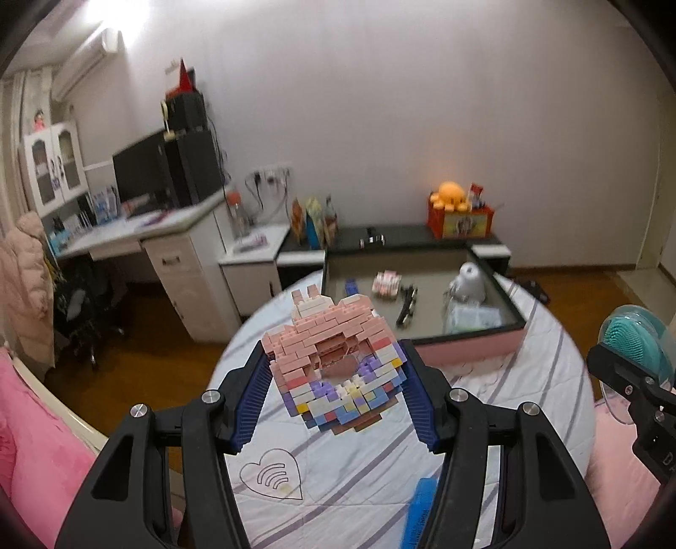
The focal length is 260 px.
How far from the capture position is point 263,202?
142.1cm

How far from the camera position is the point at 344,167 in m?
1.297

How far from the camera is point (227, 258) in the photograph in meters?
1.249

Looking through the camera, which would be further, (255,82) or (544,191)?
(544,191)

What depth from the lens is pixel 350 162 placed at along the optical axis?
1.282m

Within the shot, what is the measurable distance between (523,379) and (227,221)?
1.414 m

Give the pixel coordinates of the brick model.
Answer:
(334, 363)

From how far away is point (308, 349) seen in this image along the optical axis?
0.097m

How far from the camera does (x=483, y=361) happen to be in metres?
0.299

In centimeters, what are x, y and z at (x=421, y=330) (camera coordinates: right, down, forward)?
(13.1, 7.6, 36.3)

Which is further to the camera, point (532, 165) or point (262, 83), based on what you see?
point (532, 165)

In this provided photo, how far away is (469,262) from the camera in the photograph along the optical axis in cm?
45.4

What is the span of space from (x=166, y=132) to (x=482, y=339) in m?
1.455

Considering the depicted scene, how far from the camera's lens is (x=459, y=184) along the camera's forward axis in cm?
128.2

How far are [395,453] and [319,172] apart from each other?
4.391 feet

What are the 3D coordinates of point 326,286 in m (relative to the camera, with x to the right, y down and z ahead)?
(-0.009, 0.013, 0.424)

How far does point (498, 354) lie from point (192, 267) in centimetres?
116.9
